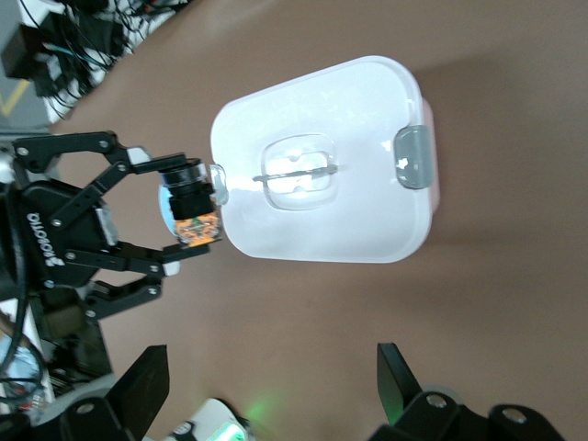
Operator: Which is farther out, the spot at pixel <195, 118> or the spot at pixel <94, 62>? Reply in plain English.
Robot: The spot at pixel <94, 62> sits farther back.
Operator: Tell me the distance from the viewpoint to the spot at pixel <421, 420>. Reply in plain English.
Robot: Looks like 96mm.
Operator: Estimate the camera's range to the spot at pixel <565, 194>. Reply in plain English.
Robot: Somewhere near 430mm.
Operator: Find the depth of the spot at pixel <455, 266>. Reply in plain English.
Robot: The spot at pixel <455, 266> sits about 525mm away.
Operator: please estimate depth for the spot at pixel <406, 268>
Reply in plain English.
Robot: Looks like 572mm.
